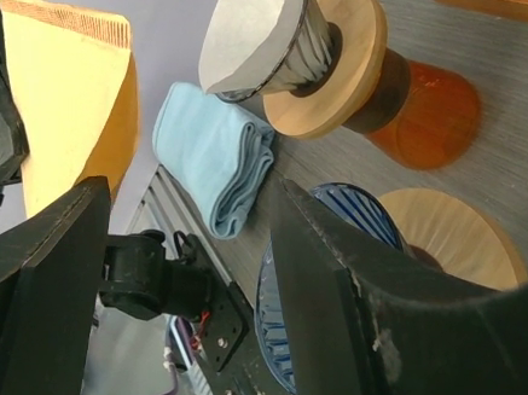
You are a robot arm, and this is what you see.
the pale paper filter at (254, 21) lateral side	Right.
the pale paper filter at (254, 21) depth (from camera)	0.335 metres.
